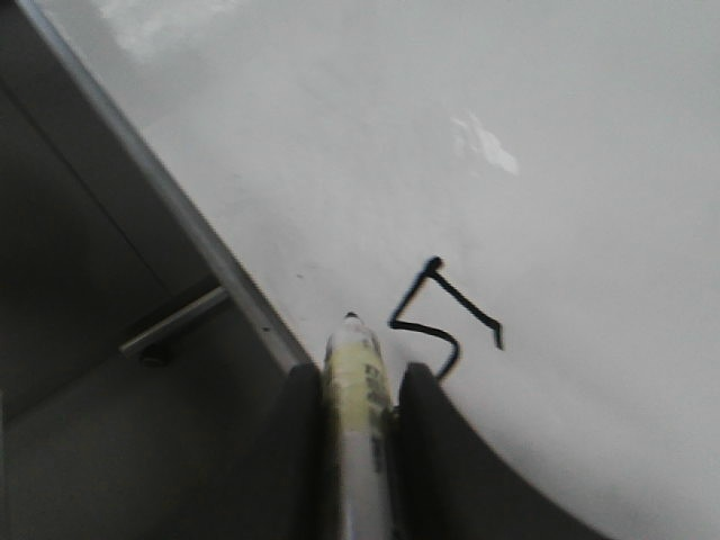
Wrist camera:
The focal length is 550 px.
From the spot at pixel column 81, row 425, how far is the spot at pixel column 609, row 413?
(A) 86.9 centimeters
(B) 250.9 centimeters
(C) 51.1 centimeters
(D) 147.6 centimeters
(D) 147.6 centimeters
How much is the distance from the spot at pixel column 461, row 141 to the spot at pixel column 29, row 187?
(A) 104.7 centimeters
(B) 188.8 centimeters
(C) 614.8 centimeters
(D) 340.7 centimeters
(A) 104.7 centimeters
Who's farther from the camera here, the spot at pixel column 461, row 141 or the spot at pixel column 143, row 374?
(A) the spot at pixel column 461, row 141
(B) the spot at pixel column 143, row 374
(B) the spot at pixel column 143, row 374
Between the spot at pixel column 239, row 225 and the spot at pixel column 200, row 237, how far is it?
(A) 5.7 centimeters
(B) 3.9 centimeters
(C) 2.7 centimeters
(B) 3.9 centimeters
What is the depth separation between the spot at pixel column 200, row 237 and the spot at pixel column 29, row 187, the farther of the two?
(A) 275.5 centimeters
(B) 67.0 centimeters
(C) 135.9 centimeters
(B) 67.0 centimeters
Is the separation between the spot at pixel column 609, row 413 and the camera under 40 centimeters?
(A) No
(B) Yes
(B) Yes
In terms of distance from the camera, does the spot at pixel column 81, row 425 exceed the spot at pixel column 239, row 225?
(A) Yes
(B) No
(A) Yes
